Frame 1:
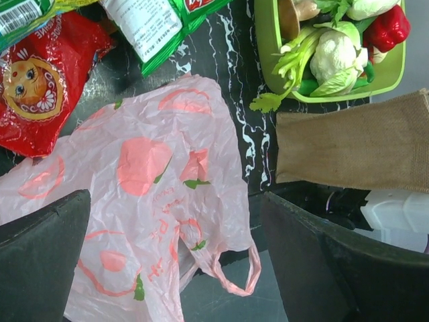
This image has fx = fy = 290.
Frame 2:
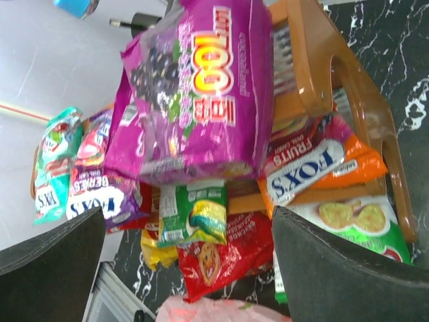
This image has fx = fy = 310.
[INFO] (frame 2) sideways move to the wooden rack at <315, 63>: right 0.09 m
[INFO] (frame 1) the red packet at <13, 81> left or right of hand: left
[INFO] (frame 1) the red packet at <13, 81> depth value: 0.31 m
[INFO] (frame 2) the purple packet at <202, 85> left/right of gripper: right
